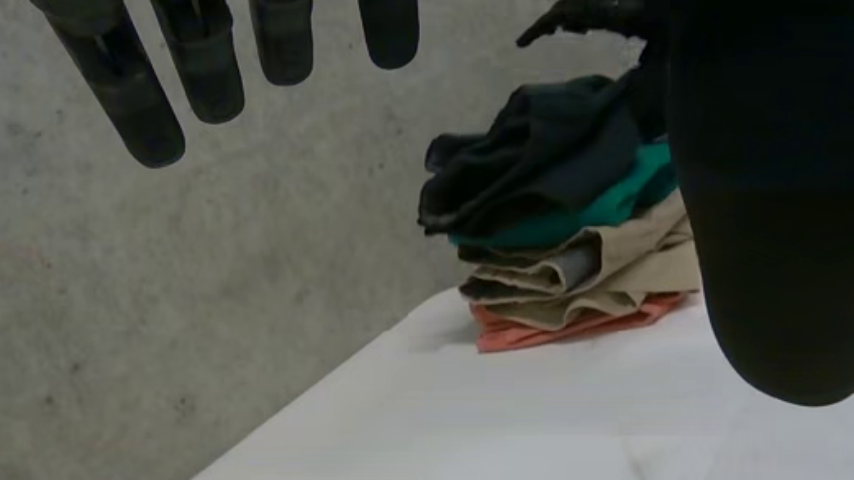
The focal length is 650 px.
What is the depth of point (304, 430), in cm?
69.2
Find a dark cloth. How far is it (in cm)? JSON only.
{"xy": [563, 141], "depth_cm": 54.1}
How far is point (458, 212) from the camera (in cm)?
60.6
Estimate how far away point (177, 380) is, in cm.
71.3
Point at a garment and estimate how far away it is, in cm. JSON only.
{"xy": [500, 336], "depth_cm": 65.3}
